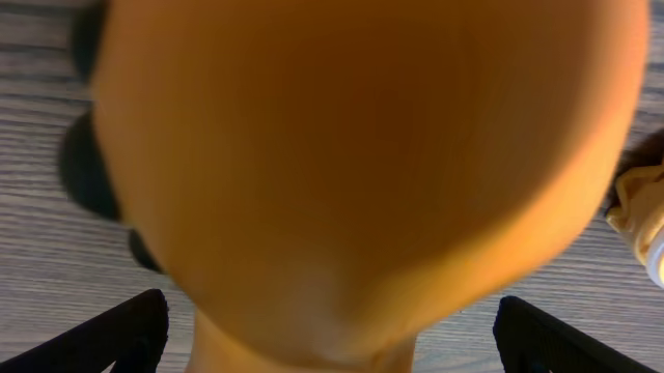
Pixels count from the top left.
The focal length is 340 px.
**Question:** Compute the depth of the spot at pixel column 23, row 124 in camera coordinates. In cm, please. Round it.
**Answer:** Its depth is about 9 cm.

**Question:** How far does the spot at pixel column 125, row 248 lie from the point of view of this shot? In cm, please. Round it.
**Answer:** 12 cm from the camera.

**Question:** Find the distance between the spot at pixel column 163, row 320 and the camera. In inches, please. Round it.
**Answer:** Close to 4 in.

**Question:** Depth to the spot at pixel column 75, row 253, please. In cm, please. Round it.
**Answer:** The camera is 13 cm from the spot at pixel column 75, row 253.

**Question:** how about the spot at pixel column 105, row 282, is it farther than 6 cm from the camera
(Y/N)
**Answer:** Y

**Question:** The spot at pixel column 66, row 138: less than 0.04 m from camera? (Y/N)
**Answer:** N

